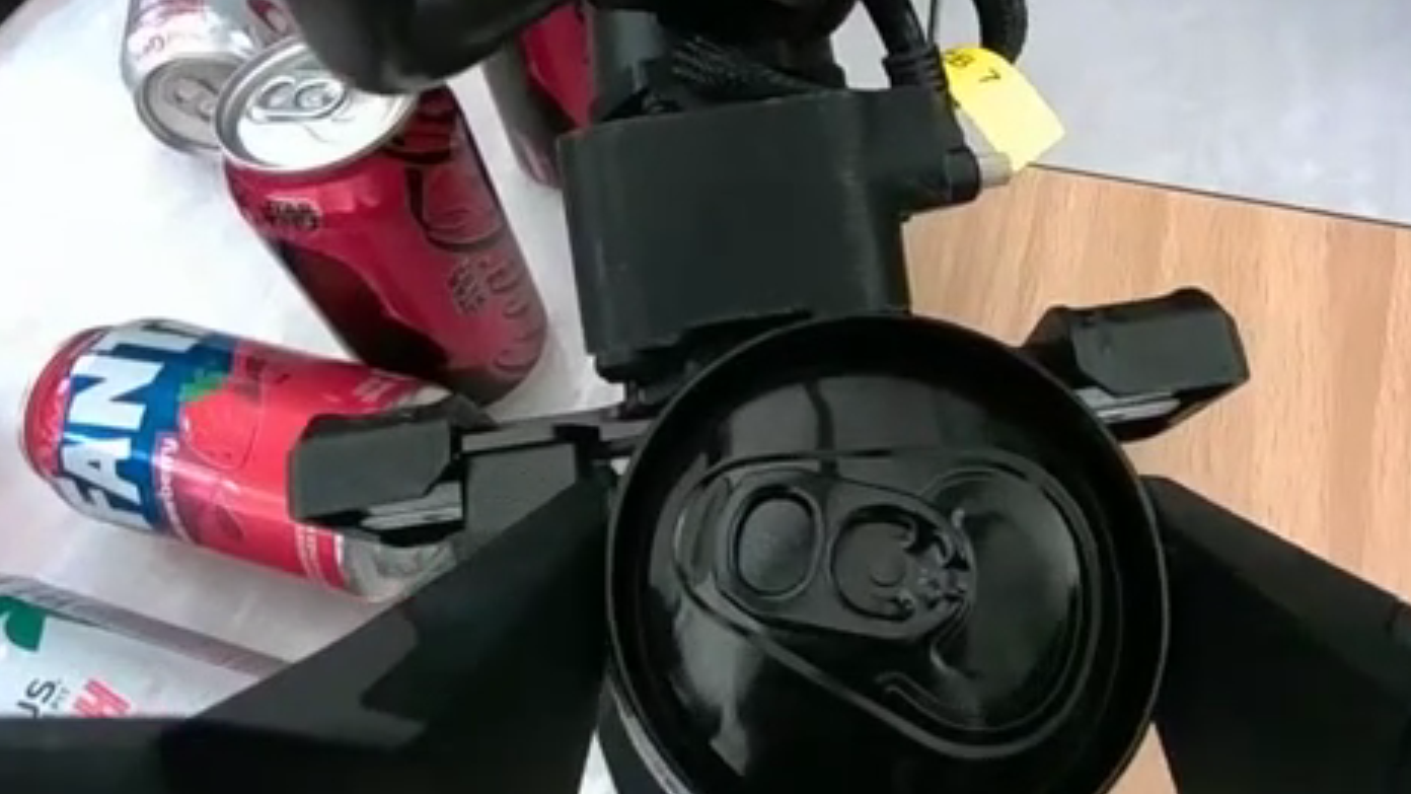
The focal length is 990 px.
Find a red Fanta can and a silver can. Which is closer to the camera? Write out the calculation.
Red Fanta can: at (168, 406), depth ≈ 27.5 cm
Silver can: at (208, 7), depth ≈ 38.1 cm
Depths: 27.5 < 38.1
Closer to the camera: red Fanta can
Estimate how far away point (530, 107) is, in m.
0.352
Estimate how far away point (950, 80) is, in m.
0.155
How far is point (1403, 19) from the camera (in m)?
0.419
